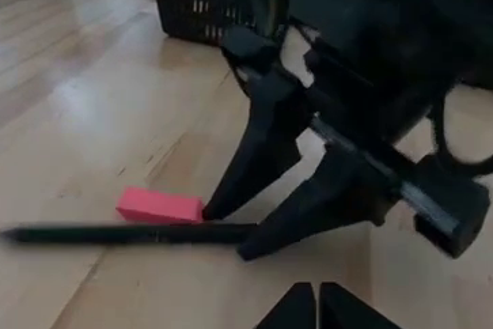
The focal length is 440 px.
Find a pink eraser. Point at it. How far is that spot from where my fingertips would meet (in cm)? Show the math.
Where the fingertips would meet: pixel (322, 307), depth: about 11.0 cm
Pink eraser: pixel (147, 205), depth: about 24.6 cm
Ahead = object depth - fingertip depth = 24.6 - 11.0 = 13.6 cm
Right of the fingertips: about -8.5 cm
Down from the fingertips: about -3.3 cm
Total distance = sqrt(ahead^2 + right^2 + down^2) = sqrt(13.6^2 + (-8.5)^2 + (-3.3)^2) = 16.4 cm
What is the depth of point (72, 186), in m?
0.258
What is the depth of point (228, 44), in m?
0.257
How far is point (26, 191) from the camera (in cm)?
24.7
